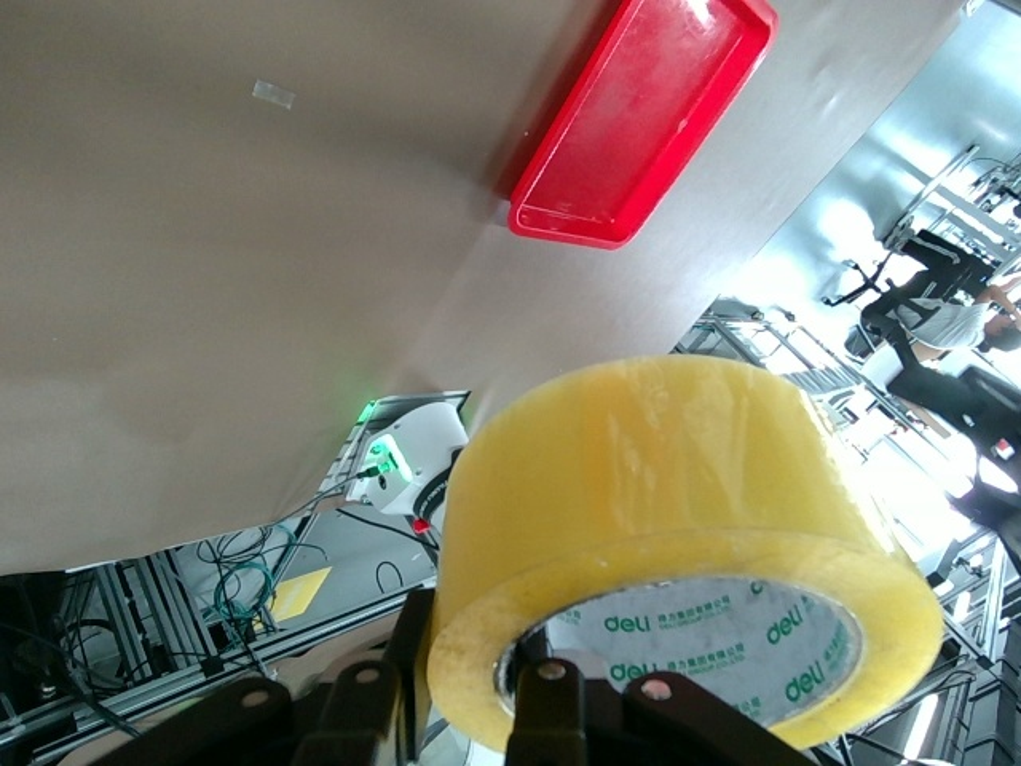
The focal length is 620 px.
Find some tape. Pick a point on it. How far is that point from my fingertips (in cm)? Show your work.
Where the fingertips would meet: pixel (476, 623), depth ≈ 16.4 cm
Tape: pixel (670, 511), depth ≈ 10.6 cm
Forward = object depth − fingertip depth = 10.6 − 16.4 = -5.8 cm
Right of the fingertips ≈ 3.7 cm
Down from the fingertips ≈ -4.1 cm
Total distance = √(forward² + right² + down²) = √((-5.8)² + 3.7² + (-4.1)²) = 8.0 cm
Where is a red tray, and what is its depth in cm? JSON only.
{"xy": [646, 112], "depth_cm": 75.6}
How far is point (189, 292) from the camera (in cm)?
56.1
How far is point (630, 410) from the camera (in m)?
0.123
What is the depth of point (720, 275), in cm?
130.2
